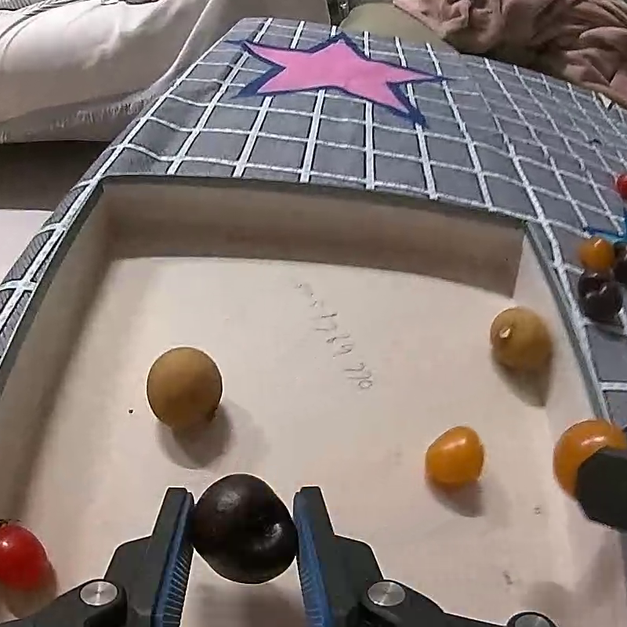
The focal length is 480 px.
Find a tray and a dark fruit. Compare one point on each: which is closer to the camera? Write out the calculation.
Tray: pixel (254, 274), depth ≈ 21.5 cm
Dark fruit: pixel (241, 529), depth ≈ 10.7 cm
Comparison: 10.7 < 21.5
Answer: dark fruit
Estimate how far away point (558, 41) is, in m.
0.644
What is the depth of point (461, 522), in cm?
15.0
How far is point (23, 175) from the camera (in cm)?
119.6
